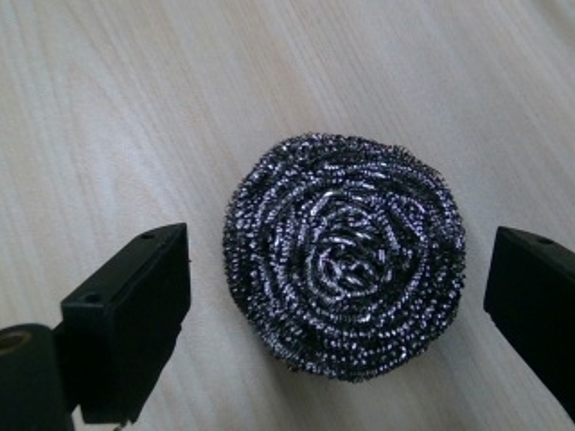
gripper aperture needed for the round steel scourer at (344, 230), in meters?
roughly 0.056 m

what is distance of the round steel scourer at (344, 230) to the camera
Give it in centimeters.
8.8 cm, roughly.

